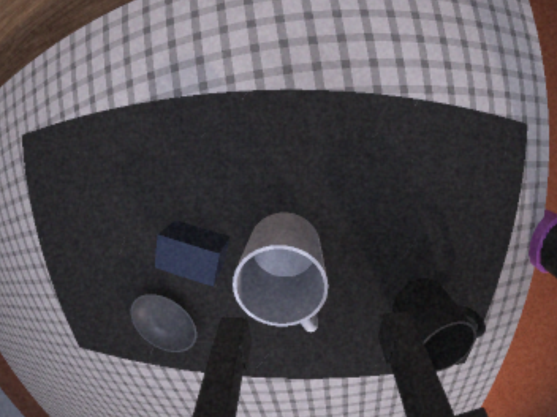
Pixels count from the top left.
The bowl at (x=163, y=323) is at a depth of 0.34 m.
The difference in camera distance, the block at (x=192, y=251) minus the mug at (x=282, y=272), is -0.05 m.
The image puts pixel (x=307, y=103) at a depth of 0.26 m.
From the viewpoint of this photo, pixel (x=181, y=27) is 0.25 m away.
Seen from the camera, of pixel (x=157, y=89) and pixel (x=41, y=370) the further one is pixel (x=41, y=370).
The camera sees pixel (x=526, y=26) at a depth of 0.20 m.
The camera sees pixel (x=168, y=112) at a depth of 0.27 m.
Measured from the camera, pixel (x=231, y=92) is 0.26 m away.
